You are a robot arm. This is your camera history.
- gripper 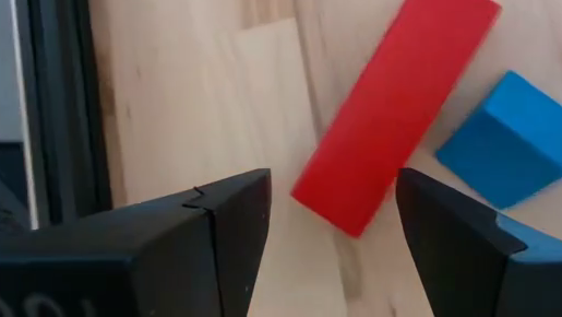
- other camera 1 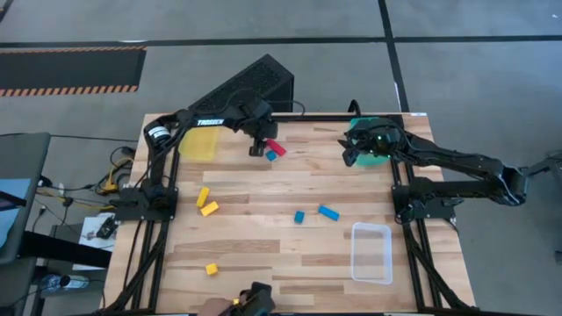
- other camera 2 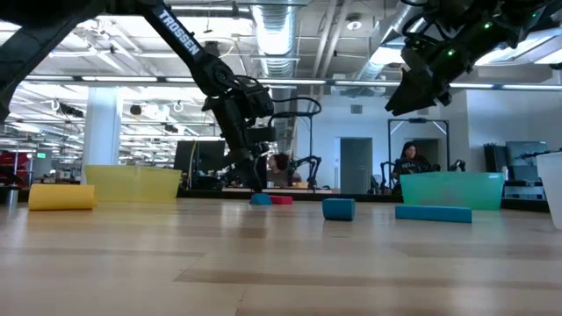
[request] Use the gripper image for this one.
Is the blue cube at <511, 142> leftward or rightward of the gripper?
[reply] Right, that's it.
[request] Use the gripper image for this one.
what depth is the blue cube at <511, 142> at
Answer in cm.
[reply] I'd say 10.5 cm.
